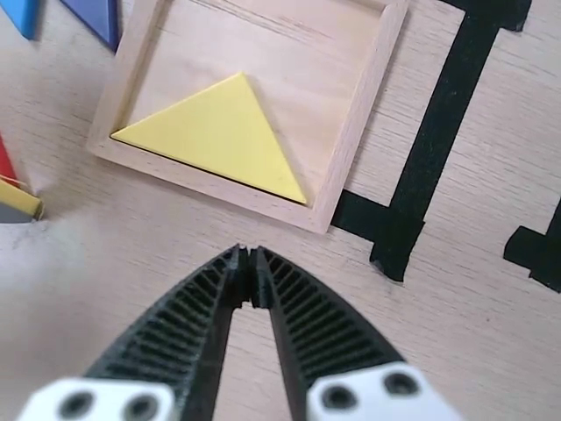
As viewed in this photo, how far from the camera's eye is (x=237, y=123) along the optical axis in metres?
0.185

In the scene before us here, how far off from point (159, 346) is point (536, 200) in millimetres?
194

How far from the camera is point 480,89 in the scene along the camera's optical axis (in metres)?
0.197

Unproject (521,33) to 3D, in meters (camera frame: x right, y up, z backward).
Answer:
(0.122, 0.085, -0.197)

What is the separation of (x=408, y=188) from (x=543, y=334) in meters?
0.101

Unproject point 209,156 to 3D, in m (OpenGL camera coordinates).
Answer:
(-0.031, 0.023, -0.186)

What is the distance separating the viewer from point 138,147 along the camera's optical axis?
0.187 metres

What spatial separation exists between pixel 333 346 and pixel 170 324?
0.039 meters

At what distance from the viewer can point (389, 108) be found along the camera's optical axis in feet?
0.645

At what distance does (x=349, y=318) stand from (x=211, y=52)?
0.148 m

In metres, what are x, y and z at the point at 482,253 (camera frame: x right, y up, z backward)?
(0.103, -0.024, -0.199)

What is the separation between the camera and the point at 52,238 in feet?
0.639

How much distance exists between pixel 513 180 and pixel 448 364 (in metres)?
0.098

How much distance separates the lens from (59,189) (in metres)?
0.194

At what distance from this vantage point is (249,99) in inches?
7.28

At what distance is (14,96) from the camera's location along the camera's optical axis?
0.193 metres

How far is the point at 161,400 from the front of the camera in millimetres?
72
